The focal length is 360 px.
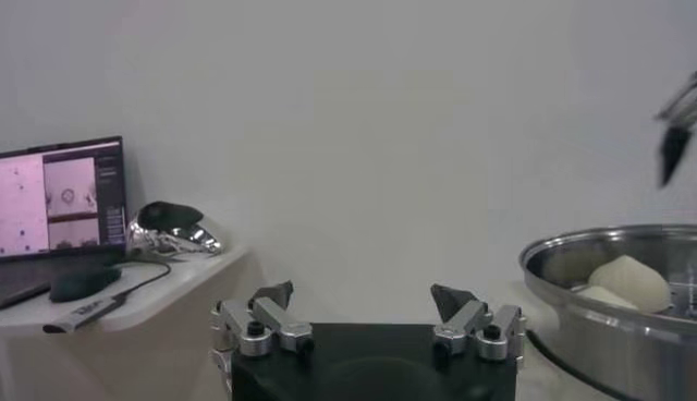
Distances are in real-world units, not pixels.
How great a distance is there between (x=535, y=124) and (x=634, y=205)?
23.8cm

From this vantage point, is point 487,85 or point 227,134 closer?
point 487,85

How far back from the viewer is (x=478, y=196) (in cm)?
69.6

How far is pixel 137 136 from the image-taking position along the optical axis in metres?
0.785

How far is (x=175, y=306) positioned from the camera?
795 millimetres

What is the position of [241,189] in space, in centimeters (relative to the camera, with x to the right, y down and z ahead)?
(-22.7, -3.7, 75.9)

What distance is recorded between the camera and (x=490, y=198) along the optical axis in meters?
0.693

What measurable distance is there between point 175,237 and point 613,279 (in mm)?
698

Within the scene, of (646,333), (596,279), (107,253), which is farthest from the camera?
(107,253)

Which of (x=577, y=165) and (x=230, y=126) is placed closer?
(x=577, y=165)

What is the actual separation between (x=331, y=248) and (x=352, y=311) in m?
0.136

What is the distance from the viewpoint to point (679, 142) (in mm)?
360

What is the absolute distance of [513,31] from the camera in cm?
66.6

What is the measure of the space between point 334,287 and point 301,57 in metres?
0.472

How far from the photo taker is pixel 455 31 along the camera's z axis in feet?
2.229

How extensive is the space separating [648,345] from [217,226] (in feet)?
2.339

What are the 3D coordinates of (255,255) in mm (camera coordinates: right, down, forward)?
(-198, 104, 765)

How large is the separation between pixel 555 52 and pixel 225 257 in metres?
0.719

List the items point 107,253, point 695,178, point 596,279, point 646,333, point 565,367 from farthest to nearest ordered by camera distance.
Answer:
point 107,253
point 695,178
point 596,279
point 565,367
point 646,333

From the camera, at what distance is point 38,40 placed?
805 mm

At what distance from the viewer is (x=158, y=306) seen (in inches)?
18.22

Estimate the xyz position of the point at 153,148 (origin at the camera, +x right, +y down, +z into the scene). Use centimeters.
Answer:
(-42.8, -12.6, 78.2)
